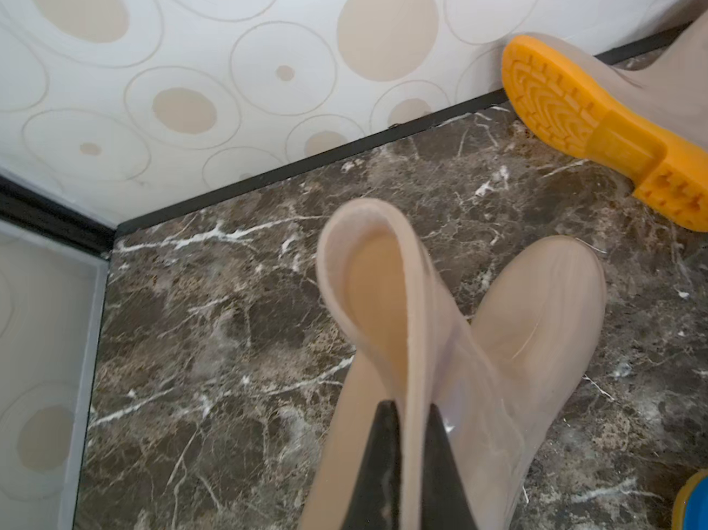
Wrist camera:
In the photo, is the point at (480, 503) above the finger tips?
no
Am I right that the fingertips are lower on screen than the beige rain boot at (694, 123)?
yes
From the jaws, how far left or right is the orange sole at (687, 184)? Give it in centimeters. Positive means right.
22.5
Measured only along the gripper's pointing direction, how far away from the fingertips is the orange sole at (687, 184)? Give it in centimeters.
20.5
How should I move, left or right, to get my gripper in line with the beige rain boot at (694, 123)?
right
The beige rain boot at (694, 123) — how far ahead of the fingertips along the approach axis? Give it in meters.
0.234
